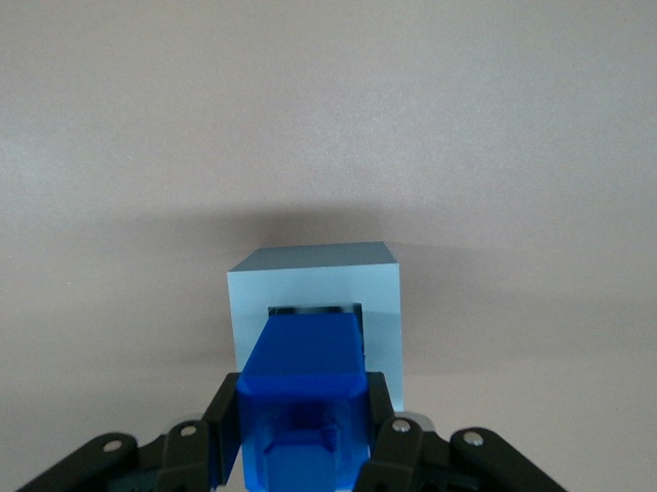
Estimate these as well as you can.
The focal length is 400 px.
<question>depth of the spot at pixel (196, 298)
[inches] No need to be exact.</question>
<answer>It's roughly 11 in from the lens.</answer>
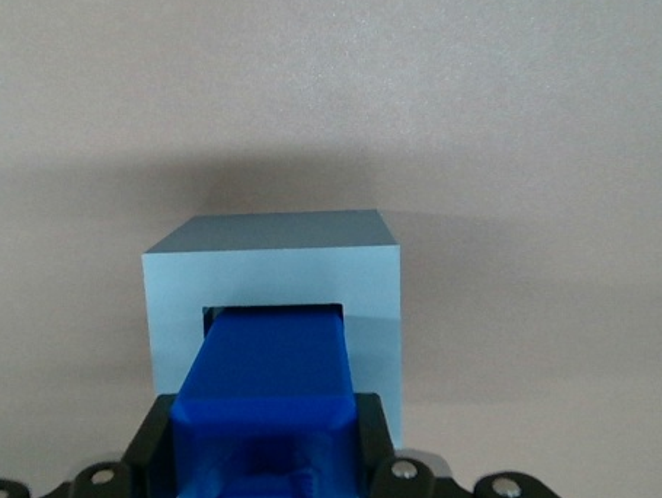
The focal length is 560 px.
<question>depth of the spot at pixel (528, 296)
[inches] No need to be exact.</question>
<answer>It's roughly 11 in from the lens.</answer>
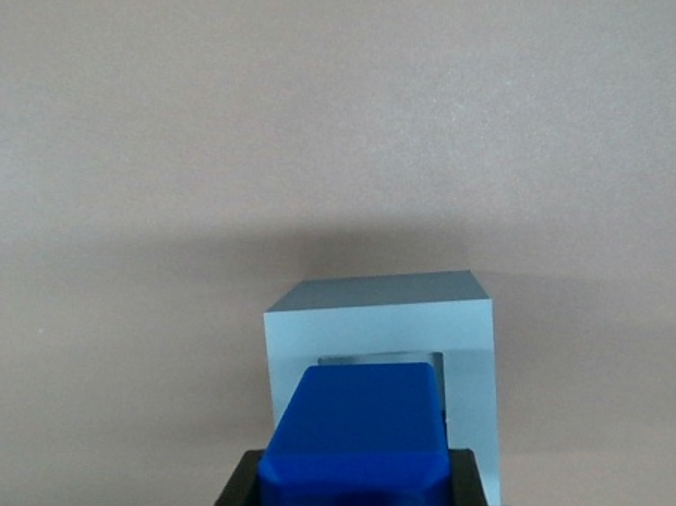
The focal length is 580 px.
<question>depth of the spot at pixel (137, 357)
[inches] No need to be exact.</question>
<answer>It's roughly 13 in from the lens.</answer>
